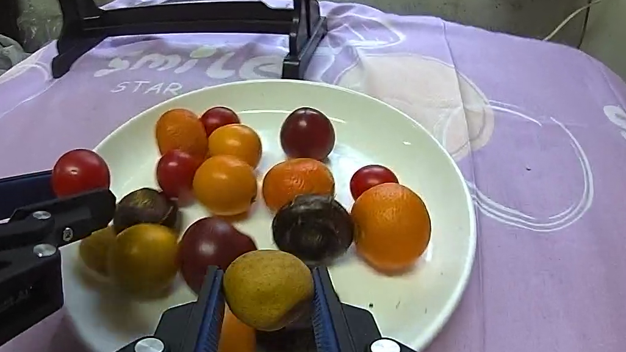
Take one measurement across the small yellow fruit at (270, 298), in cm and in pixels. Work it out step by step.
True span ≈ 2.6 cm
Edge pixels: (261, 250), (276, 329)
Span in the image = √((276 - 261)² + (329 - 250)²) = 80 px
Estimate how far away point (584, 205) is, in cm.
20.8
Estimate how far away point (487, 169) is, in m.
0.248
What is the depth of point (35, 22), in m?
1.224
